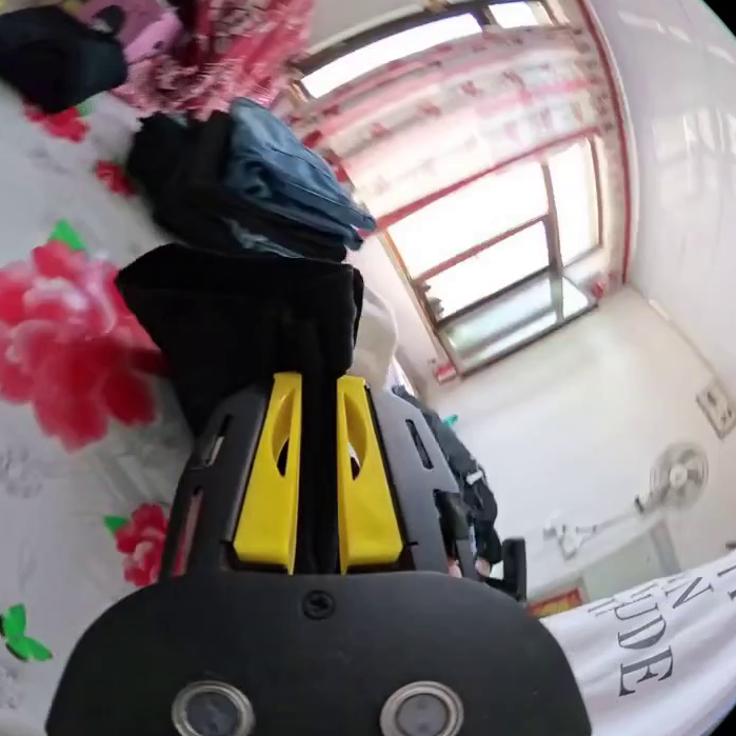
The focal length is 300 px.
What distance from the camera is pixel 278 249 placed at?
0.44 m

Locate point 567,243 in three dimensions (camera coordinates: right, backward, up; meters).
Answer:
(2.024, -2.479, 1.220)

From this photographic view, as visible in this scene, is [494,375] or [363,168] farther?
[494,375]

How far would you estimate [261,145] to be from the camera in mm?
314

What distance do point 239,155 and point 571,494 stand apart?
2.58 metres

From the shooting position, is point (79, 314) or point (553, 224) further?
point (553, 224)

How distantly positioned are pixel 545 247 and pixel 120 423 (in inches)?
132.41

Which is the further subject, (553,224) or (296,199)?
(553,224)

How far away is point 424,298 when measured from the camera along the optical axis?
2.68 metres

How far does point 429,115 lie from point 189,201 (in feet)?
5.53

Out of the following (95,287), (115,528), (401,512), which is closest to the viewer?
(401,512)

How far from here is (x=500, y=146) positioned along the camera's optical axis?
1.52 meters

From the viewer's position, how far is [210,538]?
5.6 centimetres

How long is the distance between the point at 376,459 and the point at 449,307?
2970 millimetres

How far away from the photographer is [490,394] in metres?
2.63

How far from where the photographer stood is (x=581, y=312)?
2545 mm

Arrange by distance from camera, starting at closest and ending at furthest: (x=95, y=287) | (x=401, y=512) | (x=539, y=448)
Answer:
(x=401, y=512), (x=95, y=287), (x=539, y=448)

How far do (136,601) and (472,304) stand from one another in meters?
3.15

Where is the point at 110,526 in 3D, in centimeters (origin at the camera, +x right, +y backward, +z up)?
(-17.6, -13.6, -11.3)

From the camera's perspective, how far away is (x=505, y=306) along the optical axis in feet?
9.39

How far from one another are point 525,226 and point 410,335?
1474 millimetres

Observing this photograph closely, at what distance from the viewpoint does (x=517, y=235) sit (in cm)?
238.9

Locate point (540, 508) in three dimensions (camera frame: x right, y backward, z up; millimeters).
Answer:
(1331, -1895, -1024)
